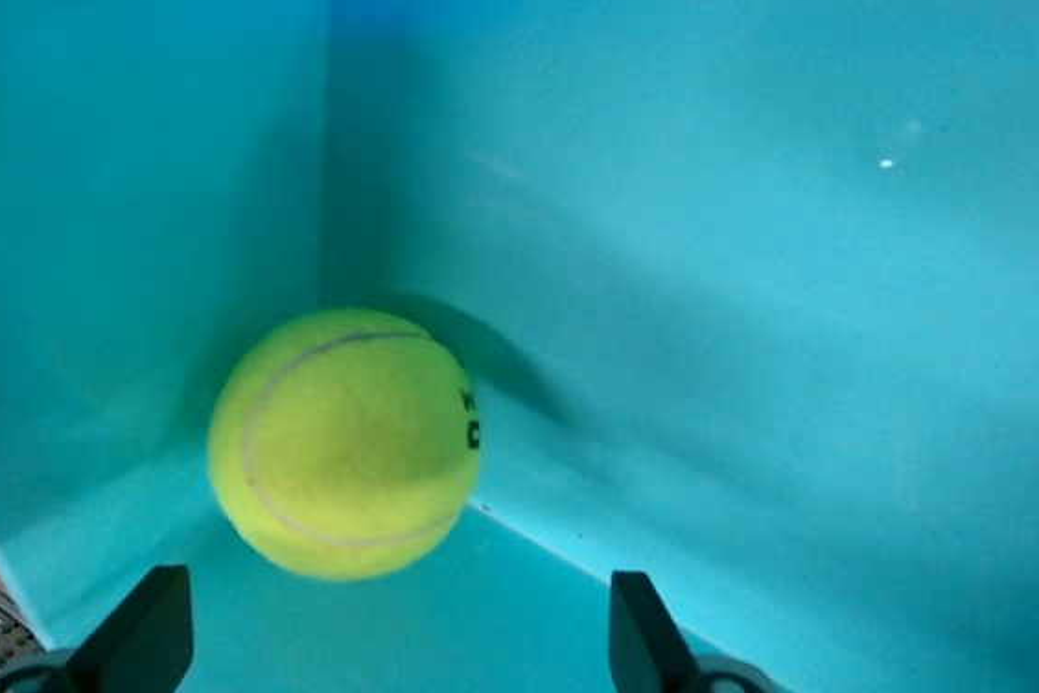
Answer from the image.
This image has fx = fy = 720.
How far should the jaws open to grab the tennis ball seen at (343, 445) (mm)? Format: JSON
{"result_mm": 63}
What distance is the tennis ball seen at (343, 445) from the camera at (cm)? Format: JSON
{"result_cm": 15.4}
